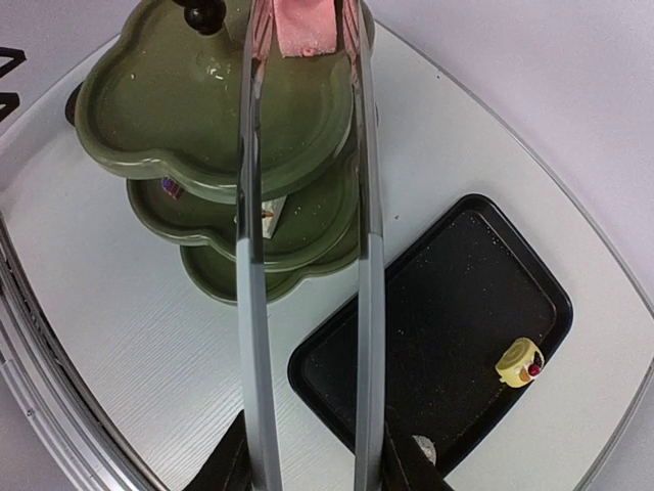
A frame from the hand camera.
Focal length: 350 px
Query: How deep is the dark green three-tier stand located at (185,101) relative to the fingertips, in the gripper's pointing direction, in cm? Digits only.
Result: 15.4
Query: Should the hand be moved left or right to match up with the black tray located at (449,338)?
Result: right
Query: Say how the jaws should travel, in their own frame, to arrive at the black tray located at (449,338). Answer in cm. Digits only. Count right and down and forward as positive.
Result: (16.3, 19.2, 24.8)
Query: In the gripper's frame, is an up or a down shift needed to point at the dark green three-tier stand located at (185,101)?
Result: up
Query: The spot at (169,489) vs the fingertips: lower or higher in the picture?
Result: lower
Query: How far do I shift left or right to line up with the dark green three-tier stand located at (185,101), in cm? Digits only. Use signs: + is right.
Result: -8.1
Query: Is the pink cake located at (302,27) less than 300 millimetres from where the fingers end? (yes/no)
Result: yes
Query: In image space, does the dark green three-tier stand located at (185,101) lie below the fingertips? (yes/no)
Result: no
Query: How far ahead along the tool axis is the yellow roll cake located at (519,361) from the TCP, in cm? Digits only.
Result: 19.3
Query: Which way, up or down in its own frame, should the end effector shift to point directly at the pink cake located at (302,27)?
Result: up
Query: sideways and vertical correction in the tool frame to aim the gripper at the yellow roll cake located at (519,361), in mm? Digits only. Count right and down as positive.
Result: (238, 190)
